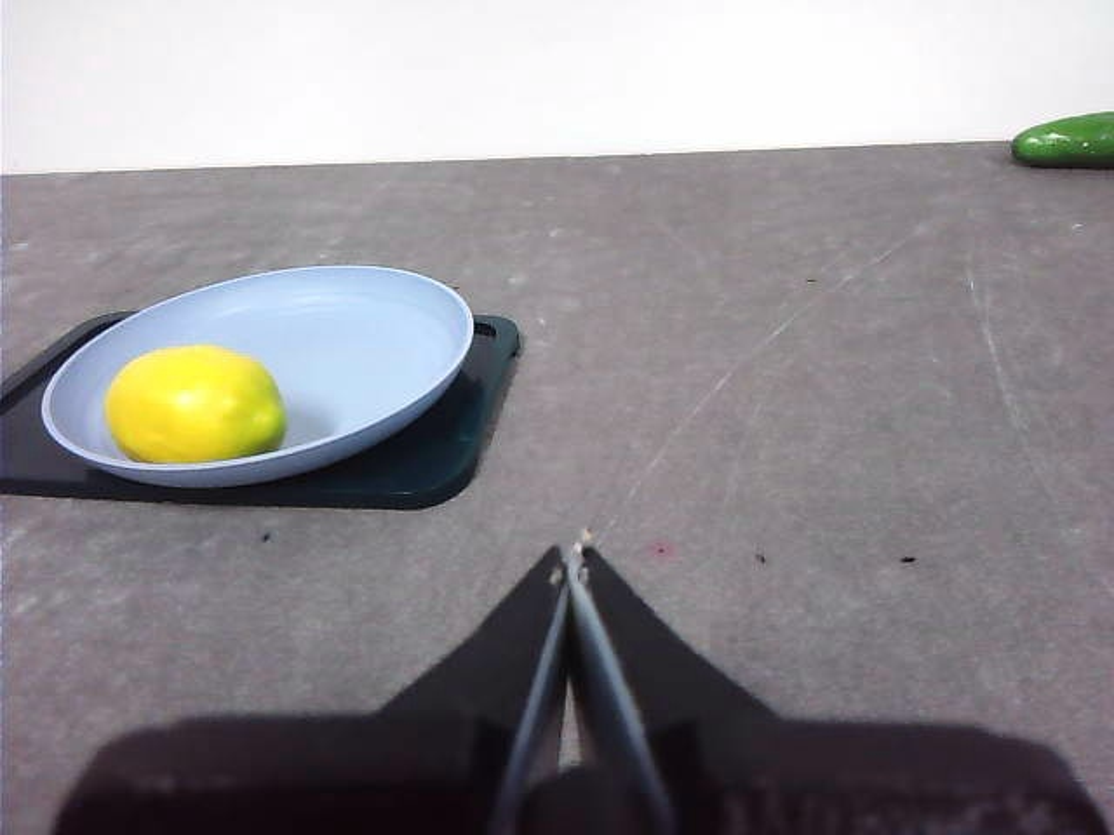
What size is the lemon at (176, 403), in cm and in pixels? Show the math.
Real size ≈ 6.9 cm
Edge pixels: (105, 403), (282, 403)
Apparent size = 282 − 105 = 177 px
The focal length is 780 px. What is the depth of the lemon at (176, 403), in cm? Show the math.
Distance from the camera = focal length × real size ÷ apparent size = 780 × 6.9 ÷ 177 = 30.4 cm
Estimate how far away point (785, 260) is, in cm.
52.4
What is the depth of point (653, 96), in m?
0.718
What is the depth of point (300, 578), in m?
0.301
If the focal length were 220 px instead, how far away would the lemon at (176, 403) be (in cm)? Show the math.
Distance from the camera = focal length × real size ÷ apparent size = 220 × 6.9 ÷ 177 = 8.6 cm
